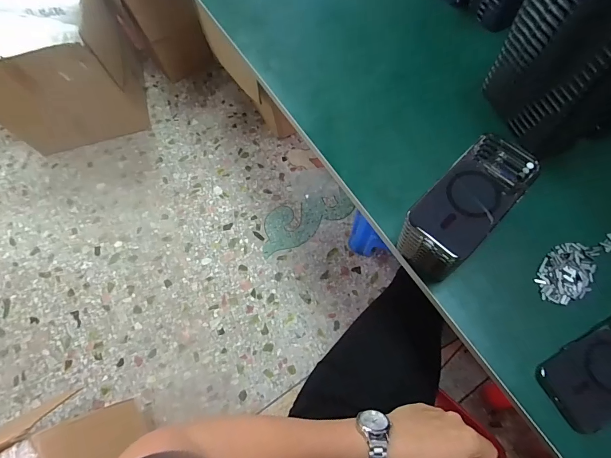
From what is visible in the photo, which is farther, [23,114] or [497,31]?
[23,114]

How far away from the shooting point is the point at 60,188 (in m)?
1.47

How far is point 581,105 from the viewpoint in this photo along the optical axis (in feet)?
1.27

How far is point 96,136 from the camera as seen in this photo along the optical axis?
149.3 centimetres

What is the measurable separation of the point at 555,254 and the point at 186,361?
1.07 meters

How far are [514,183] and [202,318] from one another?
106.8 cm

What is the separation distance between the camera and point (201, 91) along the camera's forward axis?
155.2cm

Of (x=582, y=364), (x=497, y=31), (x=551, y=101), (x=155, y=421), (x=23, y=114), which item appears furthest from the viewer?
(x=23, y=114)

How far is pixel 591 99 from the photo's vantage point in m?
0.39

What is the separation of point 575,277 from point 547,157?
0.17 m

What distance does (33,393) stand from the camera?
116.9 cm

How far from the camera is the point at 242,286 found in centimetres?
122.8

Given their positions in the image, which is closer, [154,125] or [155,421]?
[155,421]

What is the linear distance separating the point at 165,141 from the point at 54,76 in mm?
391

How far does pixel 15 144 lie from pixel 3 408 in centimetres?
105.7

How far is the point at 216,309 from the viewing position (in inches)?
47.53

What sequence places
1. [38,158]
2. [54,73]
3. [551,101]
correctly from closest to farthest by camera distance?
1. [551,101]
2. [54,73]
3. [38,158]

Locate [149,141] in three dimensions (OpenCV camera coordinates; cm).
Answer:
(-63.0, -35.7, 149.0)

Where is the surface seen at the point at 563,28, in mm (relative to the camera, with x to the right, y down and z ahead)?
(280, -218, 363)

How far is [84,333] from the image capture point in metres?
1.22

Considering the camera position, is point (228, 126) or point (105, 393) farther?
point (228, 126)

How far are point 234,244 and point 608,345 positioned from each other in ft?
3.58

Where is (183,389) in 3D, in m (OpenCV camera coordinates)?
(-0.374, 0.497, 1.117)
